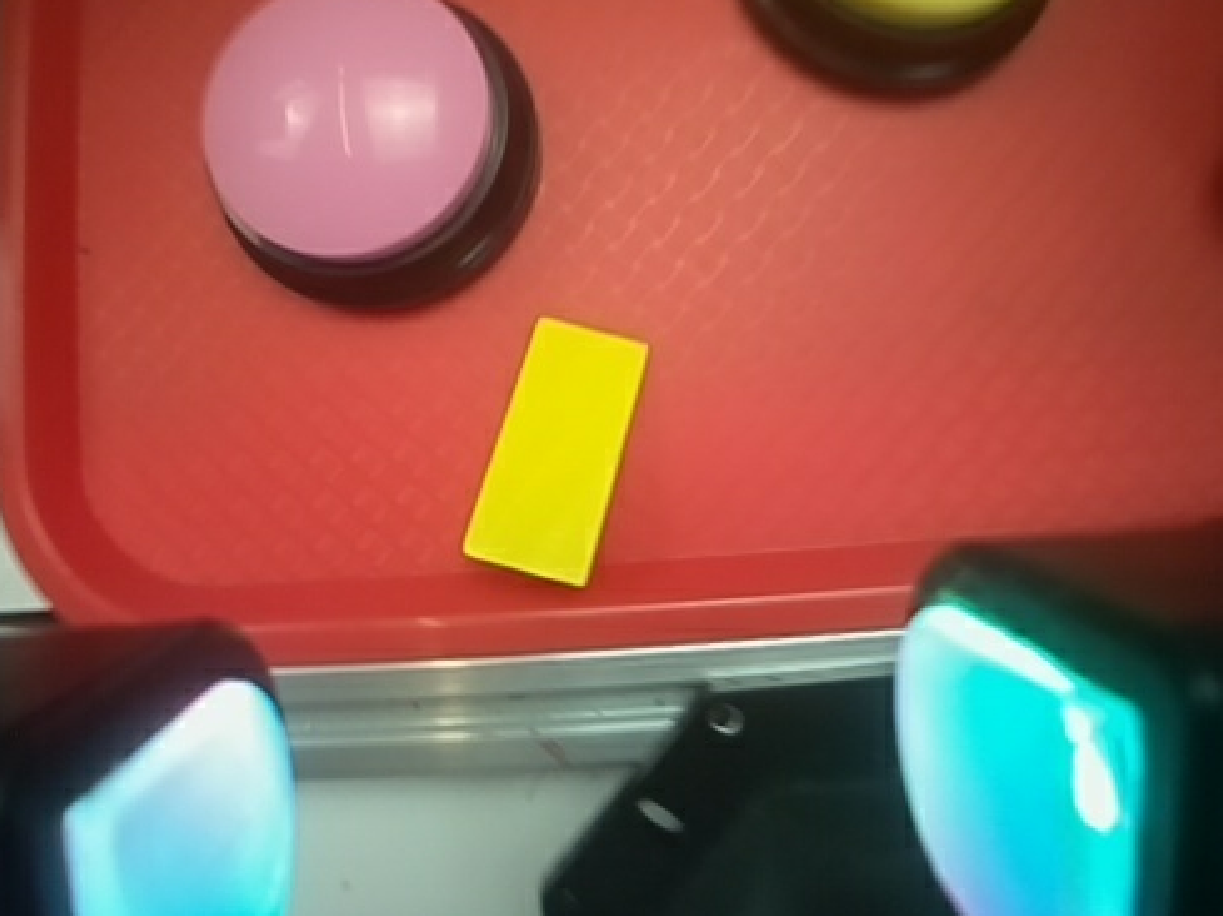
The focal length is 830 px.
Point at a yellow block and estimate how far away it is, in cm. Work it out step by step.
Pixel: (536, 524)
Opposite edges: (501, 435), (617, 467)
Apparent size = √((617 − 501)² + (467 − 435)²) = 120 px
Actual size ≈ 3.0 cm
Distance = focal length × actual size ÷ apparent size = 830 × 3.0 ÷ 120 = 20.8 cm
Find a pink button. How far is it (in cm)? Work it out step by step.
Pixel: (348, 116)
Opposite edges: (203, 118), (491, 118)
Apparent size = 491 − 203 = 288 px
Actual size ≈ 7.2 cm
Distance = focal length × actual size ÷ apparent size = 830 × 7.2 ÷ 288 = 20.8 cm
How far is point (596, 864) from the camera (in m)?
0.211
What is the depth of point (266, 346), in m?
0.234
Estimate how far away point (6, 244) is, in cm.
22.2
